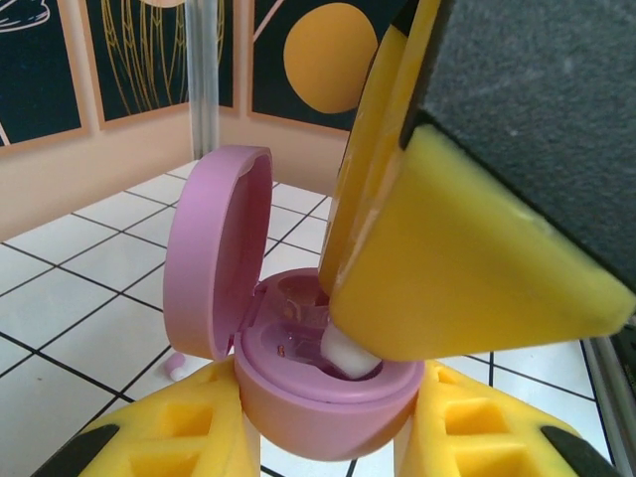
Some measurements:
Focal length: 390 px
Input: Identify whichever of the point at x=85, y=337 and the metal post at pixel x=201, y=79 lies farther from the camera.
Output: the metal post at pixel x=201, y=79
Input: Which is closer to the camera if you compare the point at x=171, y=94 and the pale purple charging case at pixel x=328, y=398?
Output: the pale purple charging case at pixel x=328, y=398
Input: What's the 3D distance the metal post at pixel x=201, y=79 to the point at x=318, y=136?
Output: 25.9cm
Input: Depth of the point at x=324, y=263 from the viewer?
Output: 9.0cm
